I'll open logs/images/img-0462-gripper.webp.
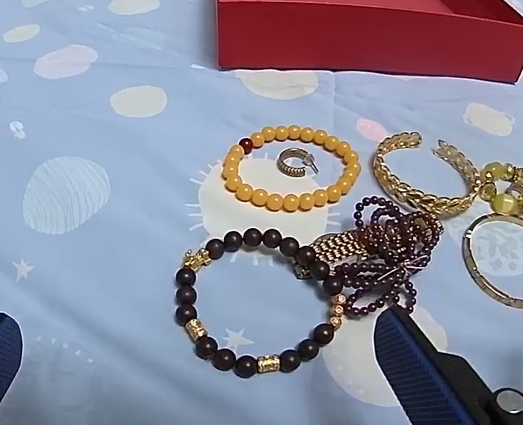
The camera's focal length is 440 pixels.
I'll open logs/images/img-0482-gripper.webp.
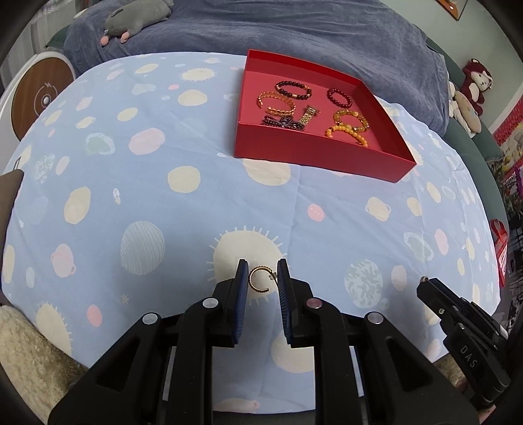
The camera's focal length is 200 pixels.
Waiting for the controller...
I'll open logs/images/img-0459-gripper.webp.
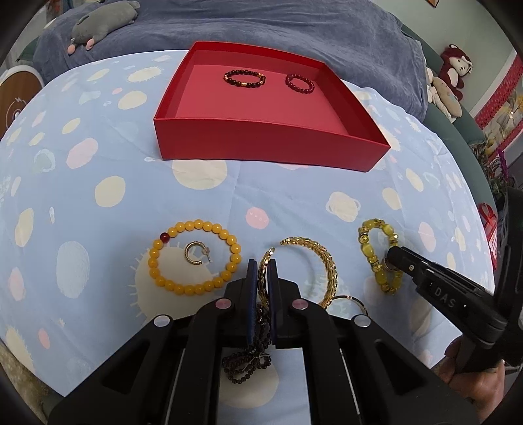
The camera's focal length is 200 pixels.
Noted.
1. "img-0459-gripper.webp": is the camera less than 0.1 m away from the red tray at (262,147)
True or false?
false
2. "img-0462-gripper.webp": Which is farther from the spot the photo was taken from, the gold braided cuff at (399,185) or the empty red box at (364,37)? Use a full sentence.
Between the gold braided cuff at (399,185) and the empty red box at (364,37), the one lying at greater depth is the empty red box.
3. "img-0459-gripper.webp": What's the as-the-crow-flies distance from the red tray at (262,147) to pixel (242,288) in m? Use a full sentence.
distance from the red tray at (262,147) to pixel (242,288) is roughly 0.13 m
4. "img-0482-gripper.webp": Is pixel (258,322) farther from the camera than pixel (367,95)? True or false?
false
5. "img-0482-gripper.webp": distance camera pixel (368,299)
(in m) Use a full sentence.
The distance between the camera and pixel (368,299) comes out to 0.17 m.
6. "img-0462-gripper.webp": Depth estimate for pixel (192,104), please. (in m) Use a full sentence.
The estimated depth of pixel (192,104) from the camera is 0.25 m.
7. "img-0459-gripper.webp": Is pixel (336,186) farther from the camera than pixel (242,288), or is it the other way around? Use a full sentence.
Depth comparison of pixel (336,186) and pixel (242,288): the farther is pixel (336,186).
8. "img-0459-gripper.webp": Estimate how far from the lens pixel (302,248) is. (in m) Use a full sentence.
The picture puts pixel (302,248) at a depth of 0.16 m.
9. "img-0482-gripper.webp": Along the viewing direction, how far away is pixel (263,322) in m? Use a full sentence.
Pixel (263,322) sits 0.14 m from the camera.
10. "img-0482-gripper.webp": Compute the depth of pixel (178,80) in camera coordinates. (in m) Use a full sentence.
The picture puts pixel (178,80) at a depth of 0.27 m.
